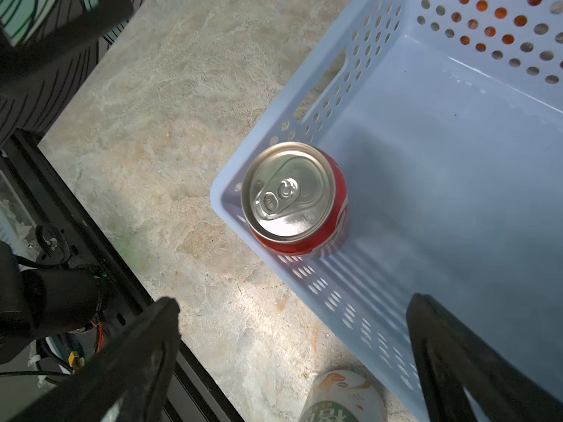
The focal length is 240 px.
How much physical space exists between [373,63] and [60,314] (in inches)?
15.68

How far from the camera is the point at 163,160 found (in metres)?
0.322

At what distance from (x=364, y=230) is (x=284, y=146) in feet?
0.410

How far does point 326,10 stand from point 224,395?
0.431m

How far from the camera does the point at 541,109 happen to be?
204 millimetres

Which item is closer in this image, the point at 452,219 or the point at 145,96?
the point at 452,219

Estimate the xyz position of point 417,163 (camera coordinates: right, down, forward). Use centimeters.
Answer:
(13.0, -4.2, 23.0)

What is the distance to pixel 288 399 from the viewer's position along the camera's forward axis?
217 millimetres

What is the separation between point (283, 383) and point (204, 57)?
38.9cm

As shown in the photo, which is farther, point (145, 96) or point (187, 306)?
point (145, 96)

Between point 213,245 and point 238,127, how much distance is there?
13.7 cm

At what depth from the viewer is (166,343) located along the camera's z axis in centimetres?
8.8

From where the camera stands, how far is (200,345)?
24.8 centimetres

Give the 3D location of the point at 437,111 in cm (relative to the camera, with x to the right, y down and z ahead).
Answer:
(15.2, -9.1, 23.2)

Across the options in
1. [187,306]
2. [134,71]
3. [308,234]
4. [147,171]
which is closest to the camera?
[308,234]

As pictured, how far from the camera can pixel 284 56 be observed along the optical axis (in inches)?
12.42

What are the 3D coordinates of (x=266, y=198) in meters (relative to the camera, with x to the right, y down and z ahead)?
(-0.008, -0.007, 0.148)

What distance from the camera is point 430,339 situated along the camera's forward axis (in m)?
0.073

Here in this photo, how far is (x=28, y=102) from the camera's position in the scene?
40.3 cm

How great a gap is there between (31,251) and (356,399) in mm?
441

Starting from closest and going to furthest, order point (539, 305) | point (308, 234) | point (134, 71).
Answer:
point (308, 234) → point (539, 305) → point (134, 71)

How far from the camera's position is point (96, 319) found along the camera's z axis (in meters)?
0.287
